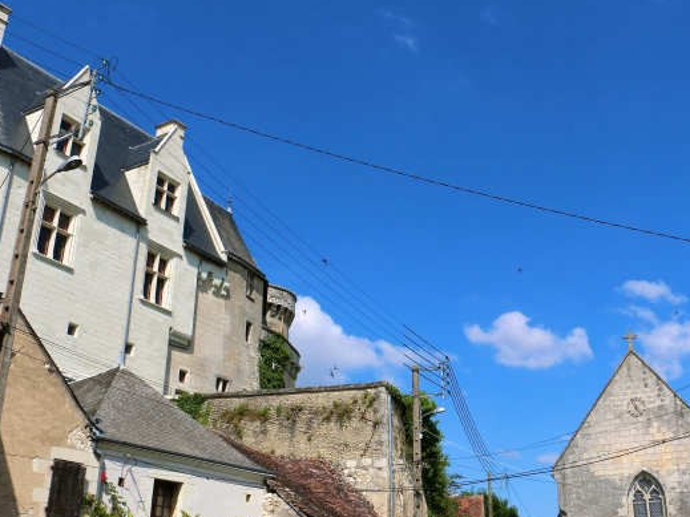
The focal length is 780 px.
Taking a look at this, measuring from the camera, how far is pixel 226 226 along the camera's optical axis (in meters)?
35.3

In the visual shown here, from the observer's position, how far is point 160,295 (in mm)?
28335

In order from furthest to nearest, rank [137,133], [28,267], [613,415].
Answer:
[137,133] → [613,415] → [28,267]

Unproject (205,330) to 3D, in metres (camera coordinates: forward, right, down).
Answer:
(30.14, -5.31, 2.72)

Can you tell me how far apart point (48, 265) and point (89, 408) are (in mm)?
7899

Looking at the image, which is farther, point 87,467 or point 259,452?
point 259,452

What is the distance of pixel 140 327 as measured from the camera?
26.7m

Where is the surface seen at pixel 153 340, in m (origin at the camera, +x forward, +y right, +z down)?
(27.17, -6.54, 2.81)

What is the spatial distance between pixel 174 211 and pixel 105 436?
14.9 meters

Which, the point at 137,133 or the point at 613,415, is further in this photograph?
the point at 137,133

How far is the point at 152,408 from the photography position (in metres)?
18.6

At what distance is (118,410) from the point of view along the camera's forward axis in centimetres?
1743

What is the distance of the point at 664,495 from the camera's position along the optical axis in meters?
25.7

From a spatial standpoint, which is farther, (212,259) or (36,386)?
(212,259)

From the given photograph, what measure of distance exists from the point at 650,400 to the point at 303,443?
39.8ft

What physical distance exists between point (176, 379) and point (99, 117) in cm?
949

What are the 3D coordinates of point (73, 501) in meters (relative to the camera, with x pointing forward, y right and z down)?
(14.51, -4.90, 4.39)

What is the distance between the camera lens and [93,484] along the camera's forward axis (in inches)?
595

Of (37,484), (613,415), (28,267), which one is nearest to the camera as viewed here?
(37,484)

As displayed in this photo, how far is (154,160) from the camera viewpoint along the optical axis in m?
28.5

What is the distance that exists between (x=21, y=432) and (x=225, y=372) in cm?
1654

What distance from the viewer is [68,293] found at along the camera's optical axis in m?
24.1

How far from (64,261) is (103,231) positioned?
6.29 feet
